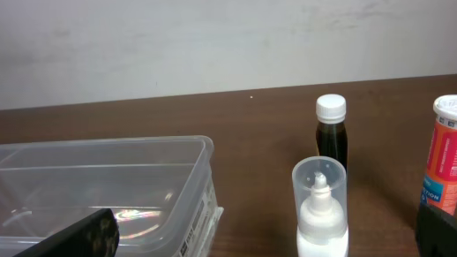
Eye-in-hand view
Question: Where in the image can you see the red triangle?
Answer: I can't answer that: there isn't a red triangle in the photo.

Question: remaining TCP advance to the dark bottle near column 330, row 133? Measure in cm. A rough figure will do.
Answer: The forward offset of the dark bottle near column 330, row 133 from the gripper's fingertips along the gripper's pointing direction is 20 centimetres.

Question: distance gripper fingertips→the white spray bottle near column 321, row 221? Measure in cm. A rough figure will do.
Answer: The gap between the jaw tips and the white spray bottle near column 321, row 221 is about 7 centimetres.

